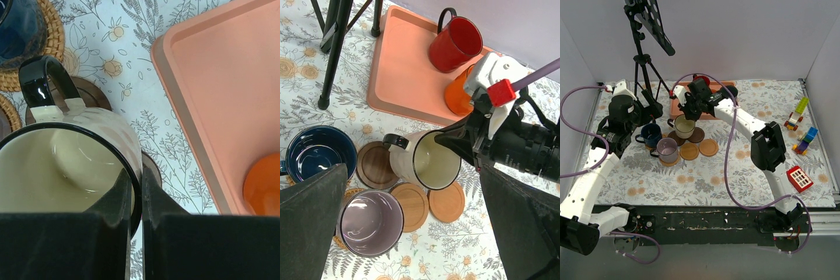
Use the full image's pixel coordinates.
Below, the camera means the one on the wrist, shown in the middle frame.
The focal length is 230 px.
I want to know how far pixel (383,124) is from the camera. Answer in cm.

45cm

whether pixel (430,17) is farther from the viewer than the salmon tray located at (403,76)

Yes

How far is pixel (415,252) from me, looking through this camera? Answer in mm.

422mm

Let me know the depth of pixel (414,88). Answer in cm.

48cm

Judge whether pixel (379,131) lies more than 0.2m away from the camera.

Yes

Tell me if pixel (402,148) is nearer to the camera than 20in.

Yes

